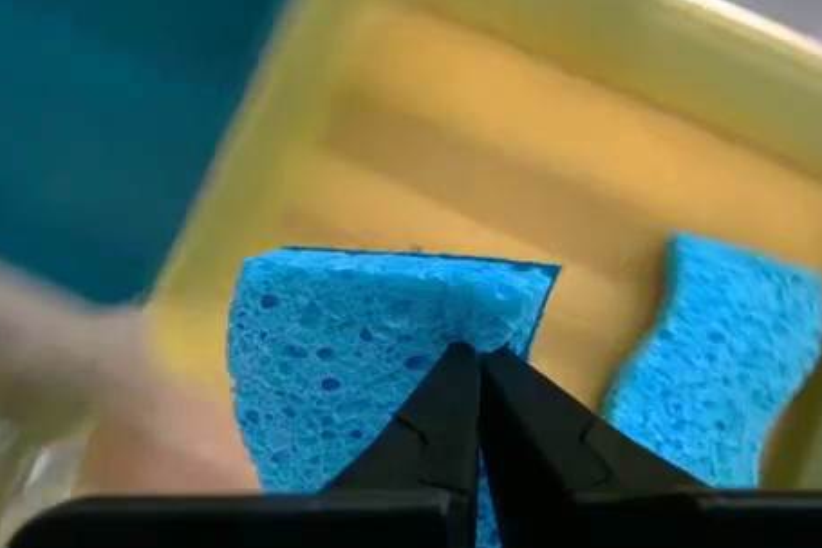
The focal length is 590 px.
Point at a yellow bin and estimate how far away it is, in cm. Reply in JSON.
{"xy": [508, 107], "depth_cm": 26.1}
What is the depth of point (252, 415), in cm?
12.2
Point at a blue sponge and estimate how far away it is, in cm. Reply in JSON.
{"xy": [712, 378], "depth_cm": 23.4}
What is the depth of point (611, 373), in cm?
25.1
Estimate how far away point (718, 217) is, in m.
0.256
